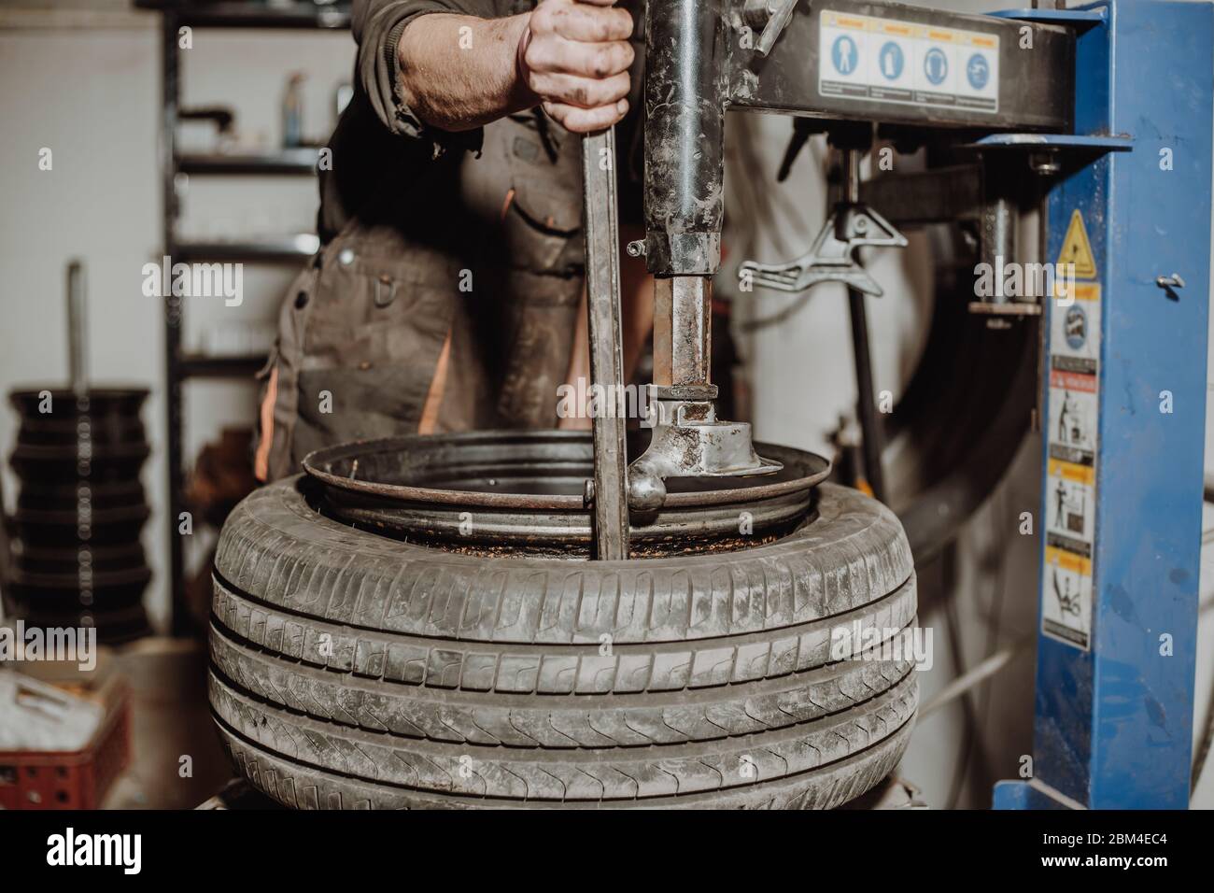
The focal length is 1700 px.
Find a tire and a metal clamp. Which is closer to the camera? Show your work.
Tire: at (555, 667), depth ~ 133.2 cm
Metal clamp: at (830, 254), depth ~ 179.1 cm
Comparison: 133.2 < 179.1
Closer: tire
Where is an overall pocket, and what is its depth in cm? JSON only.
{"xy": [369, 342], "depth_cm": 213.7}
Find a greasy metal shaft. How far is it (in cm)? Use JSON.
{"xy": [607, 343], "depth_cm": 137.2}
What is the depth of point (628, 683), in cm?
133.5
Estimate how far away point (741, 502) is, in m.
1.473
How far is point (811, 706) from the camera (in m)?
1.383
